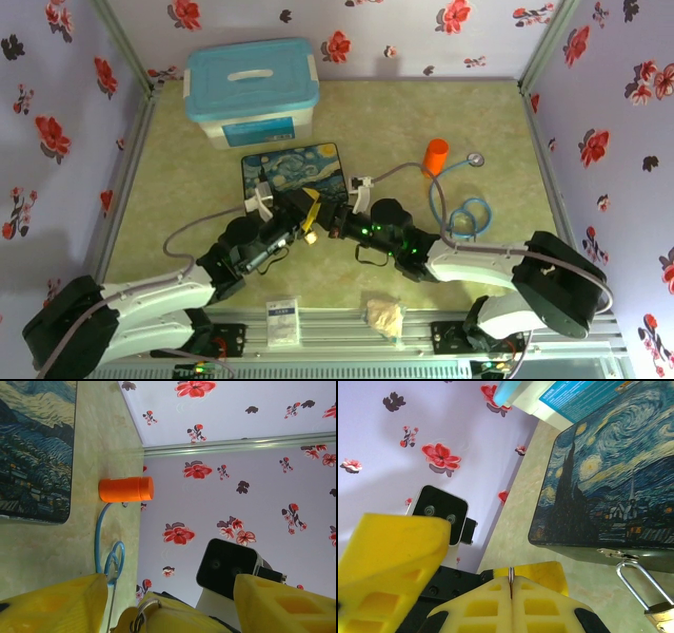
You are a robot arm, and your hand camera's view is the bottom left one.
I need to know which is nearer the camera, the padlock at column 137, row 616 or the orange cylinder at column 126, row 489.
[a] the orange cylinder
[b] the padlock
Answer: b
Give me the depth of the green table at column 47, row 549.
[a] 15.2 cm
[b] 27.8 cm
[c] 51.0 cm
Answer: b
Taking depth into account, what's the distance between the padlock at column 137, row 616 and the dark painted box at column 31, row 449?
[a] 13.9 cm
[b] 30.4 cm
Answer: a
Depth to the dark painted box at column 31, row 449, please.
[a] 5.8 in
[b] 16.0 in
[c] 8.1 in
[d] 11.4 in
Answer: a
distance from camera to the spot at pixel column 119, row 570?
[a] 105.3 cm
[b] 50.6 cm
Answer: b
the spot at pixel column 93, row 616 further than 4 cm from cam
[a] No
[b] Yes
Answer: b
